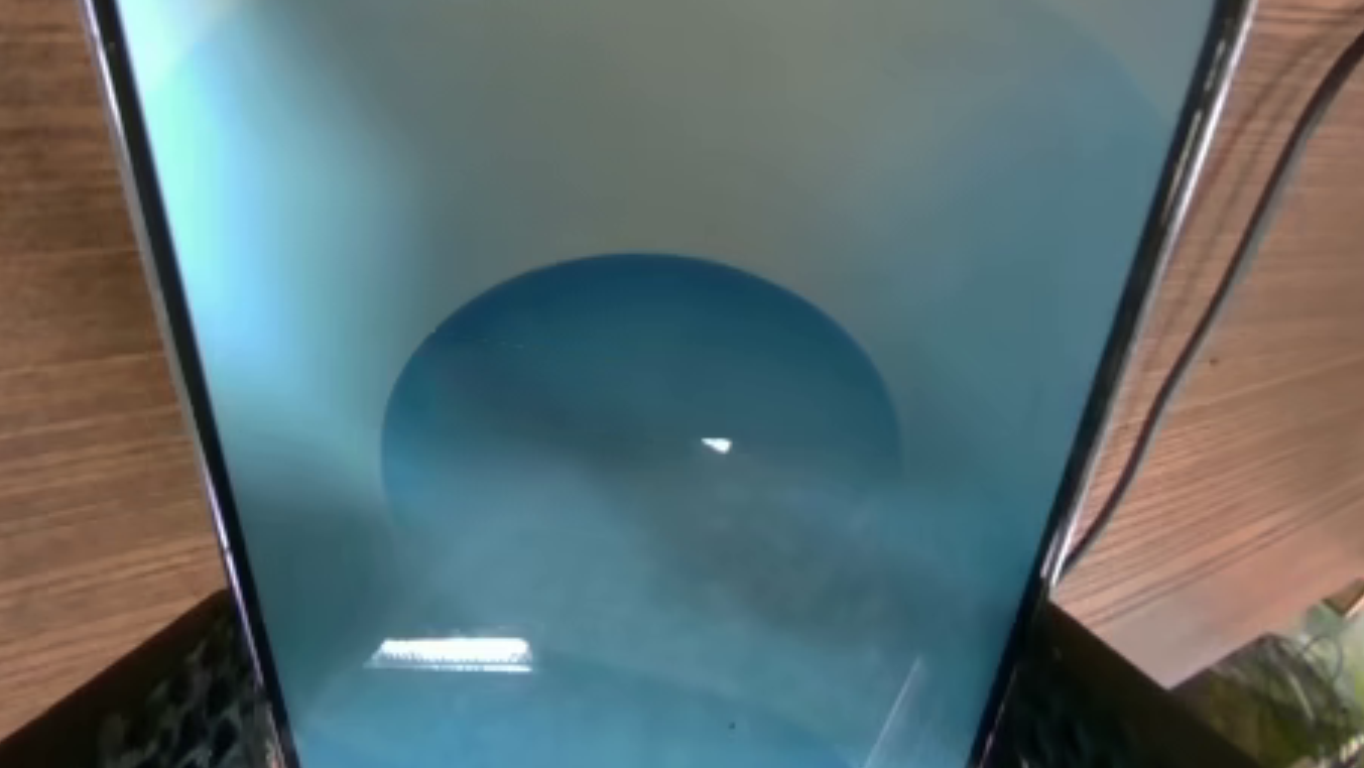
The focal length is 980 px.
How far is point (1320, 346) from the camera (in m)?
0.336
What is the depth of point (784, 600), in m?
0.079
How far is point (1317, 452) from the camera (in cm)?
42.3
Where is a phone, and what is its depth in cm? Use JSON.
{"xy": [660, 140], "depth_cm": 6.1}
